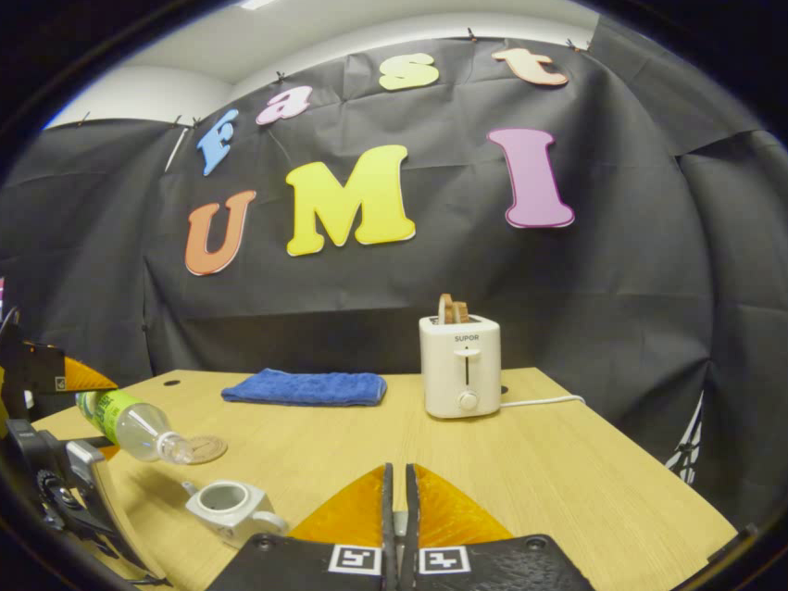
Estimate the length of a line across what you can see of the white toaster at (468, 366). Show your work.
Actual size: about 12.3 cm
Edges: (421, 368), (500, 365)
Apparent size = sqrt((500 - 421)^2 + (368 - 365)^2) = 79 px
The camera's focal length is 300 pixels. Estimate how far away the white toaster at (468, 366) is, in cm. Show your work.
Distance from the camera = focal length * actual size / apparent size = 300 * 12.3 / 79 = 46.7 cm
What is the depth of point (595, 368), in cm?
58.0
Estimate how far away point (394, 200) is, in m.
0.64
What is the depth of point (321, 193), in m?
0.68
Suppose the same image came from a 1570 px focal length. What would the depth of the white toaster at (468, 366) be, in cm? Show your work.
Distance from the camera = focal length * actual size / apparent size = 1570 * 12.3 / 79 = 244.4 cm
